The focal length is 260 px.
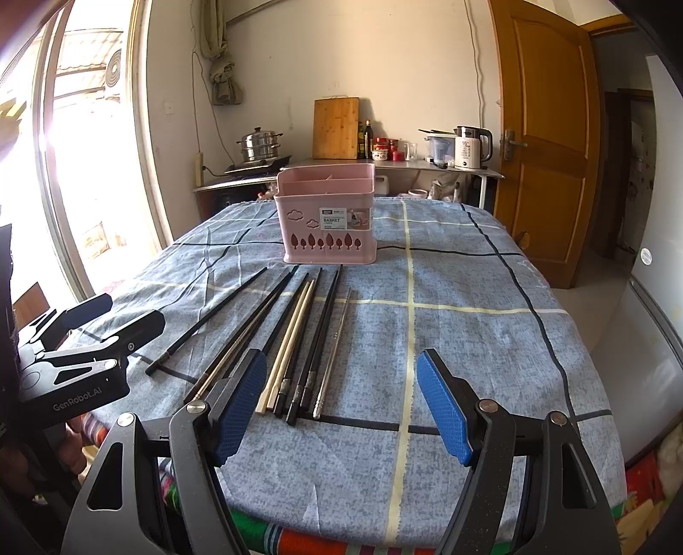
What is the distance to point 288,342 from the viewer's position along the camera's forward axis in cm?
26.6

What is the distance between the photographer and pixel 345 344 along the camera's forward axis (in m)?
0.260

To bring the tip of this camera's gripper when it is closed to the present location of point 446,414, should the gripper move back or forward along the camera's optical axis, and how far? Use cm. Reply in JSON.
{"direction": "back", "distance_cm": 5.1}

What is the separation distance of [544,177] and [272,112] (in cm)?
186.1

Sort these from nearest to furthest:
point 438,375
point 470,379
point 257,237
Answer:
1. point 438,375
2. point 470,379
3. point 257,237

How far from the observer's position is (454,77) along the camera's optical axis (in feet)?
3.866

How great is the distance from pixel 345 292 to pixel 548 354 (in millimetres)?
258

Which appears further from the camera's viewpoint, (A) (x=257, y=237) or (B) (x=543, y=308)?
(A) (x=257, y=237)

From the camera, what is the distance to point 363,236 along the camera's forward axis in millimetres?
380

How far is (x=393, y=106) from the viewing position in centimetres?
139.8

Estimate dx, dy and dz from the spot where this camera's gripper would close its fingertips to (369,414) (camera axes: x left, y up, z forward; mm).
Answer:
(-23, -65, 61)

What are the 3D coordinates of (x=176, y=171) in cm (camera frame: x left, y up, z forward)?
(100.7, 71.4, 128.7)

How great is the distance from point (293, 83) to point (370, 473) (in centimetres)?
203.4

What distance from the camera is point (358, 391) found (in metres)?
0.210

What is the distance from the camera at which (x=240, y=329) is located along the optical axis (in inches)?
11.13

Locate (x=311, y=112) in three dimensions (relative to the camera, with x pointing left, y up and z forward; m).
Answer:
(0.191, 1.203, 1.523)

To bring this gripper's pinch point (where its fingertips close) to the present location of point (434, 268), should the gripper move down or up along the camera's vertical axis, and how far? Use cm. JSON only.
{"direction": "up", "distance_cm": 6.3}

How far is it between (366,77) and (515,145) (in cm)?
102.8

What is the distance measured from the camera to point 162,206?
1260 millimetres

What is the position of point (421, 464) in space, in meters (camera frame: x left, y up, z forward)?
(-0.058, -0.126, 0.149)

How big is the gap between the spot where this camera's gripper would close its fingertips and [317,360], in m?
0.120

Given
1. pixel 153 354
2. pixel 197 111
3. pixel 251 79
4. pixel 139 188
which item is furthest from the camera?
pixel 251 79

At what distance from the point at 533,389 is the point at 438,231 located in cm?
37.1

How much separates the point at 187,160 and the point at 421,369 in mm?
1805

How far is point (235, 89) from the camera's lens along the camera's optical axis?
1.446 metres

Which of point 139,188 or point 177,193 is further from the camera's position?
point 177,193

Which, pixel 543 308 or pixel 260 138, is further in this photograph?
pixel 260 138
